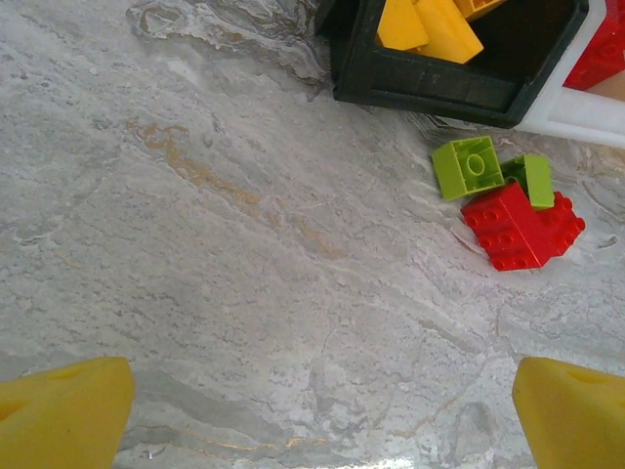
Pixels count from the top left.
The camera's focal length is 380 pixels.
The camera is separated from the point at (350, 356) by 20 cm.
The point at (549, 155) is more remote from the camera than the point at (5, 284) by 13 cm.
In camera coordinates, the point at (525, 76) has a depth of 21 cm.
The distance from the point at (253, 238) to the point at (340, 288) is 5 cm.
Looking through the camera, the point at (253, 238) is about 19 cm away.
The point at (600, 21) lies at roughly 20 cm from the camera.
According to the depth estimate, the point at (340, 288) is 20 cm from the camera.
